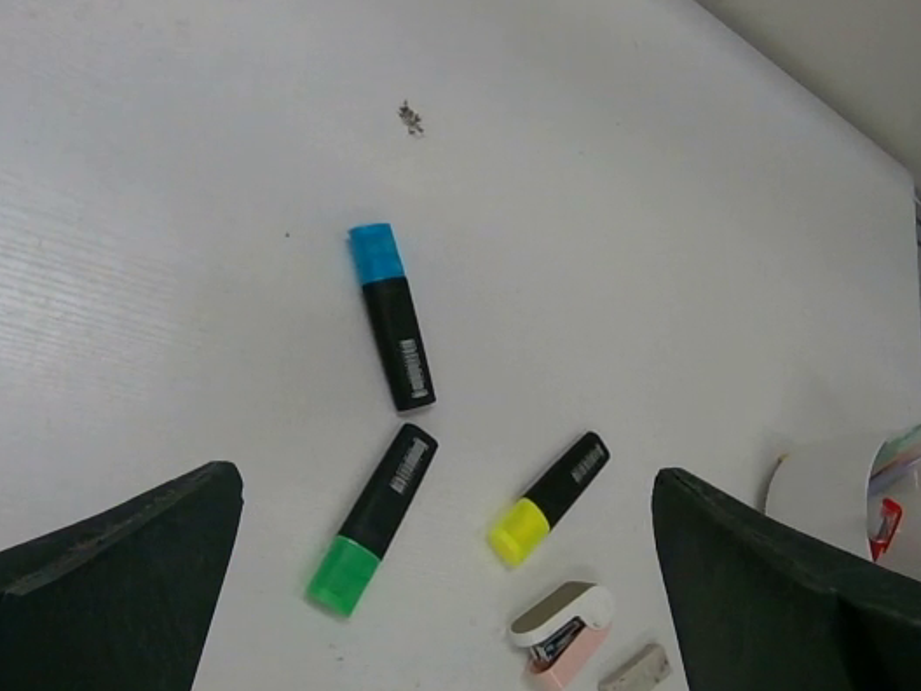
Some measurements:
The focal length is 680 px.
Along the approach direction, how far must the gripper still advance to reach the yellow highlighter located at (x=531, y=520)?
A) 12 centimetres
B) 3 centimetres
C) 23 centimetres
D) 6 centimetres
A)
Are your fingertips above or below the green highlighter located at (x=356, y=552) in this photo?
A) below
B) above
B)
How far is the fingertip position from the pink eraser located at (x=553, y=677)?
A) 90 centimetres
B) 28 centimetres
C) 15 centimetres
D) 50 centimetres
B)
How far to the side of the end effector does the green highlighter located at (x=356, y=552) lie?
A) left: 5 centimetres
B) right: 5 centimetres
A)
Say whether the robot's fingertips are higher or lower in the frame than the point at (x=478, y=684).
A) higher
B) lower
A)
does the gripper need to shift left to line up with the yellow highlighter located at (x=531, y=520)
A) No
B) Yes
A)
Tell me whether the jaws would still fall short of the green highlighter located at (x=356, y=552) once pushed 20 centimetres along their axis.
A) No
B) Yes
A)
